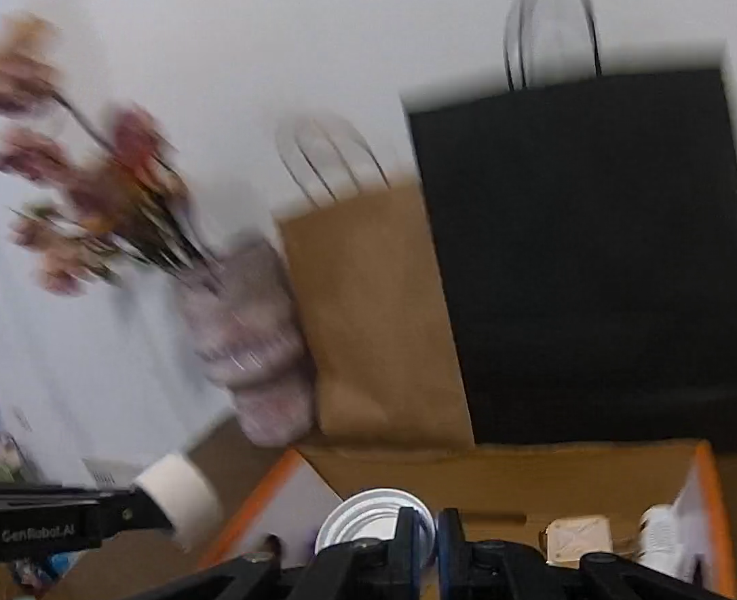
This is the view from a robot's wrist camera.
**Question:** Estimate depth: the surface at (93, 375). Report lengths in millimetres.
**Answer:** 994

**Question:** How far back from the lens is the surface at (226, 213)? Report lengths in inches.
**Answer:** 25.5

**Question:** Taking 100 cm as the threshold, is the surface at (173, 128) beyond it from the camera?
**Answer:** no

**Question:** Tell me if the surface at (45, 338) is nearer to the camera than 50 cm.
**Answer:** no

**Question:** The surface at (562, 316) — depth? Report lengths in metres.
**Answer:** 0.382

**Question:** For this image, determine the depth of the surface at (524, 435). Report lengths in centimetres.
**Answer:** 43.2

